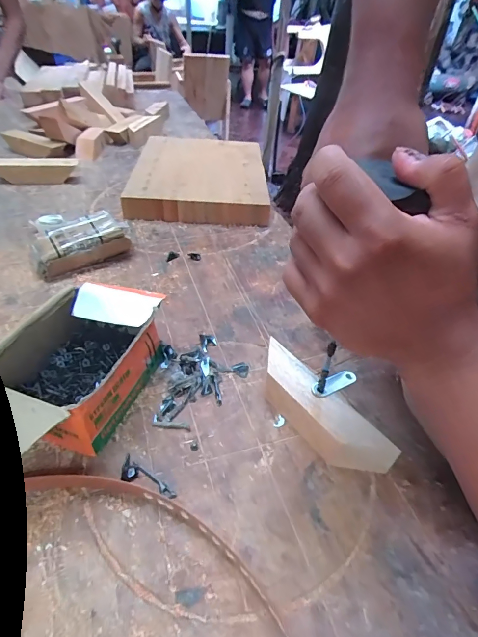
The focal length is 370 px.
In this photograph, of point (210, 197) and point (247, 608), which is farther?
point (210, 197)

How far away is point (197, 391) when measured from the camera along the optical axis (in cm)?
37.8

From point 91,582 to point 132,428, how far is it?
12.1 centimetres

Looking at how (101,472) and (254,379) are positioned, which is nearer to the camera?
(101,472)

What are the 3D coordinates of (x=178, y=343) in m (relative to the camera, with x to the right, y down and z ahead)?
(-0.071, 0.030, 0.428)

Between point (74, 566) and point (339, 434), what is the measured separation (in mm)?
223

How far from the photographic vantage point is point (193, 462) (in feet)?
1.07

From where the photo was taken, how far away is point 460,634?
24.7 cm

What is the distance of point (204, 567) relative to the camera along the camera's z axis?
0.27m

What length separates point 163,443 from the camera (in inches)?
13.25

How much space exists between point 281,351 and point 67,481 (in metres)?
0.22

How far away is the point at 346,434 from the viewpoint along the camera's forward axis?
0.31 metres

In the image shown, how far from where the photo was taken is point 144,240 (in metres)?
0.59

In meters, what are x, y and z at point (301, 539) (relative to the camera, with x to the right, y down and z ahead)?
(0.049, 0.172, 0.285)

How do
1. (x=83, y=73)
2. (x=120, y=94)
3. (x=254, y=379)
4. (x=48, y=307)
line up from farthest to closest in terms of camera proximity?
(x=83, y=73)
(x=120, y=94)
(x=254, y=379)
(x=48, y=307)

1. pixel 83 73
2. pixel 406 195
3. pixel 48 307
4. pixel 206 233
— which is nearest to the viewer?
pixel 406 195

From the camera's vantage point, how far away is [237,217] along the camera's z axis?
0.64 meters

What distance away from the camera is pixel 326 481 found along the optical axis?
0.32 meters

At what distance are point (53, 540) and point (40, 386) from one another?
0.13 metres

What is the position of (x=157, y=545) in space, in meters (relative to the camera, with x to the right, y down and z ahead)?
(-0.062, 0.171, 0.275)

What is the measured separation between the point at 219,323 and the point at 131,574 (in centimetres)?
27.0

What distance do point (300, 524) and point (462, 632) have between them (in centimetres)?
12.2
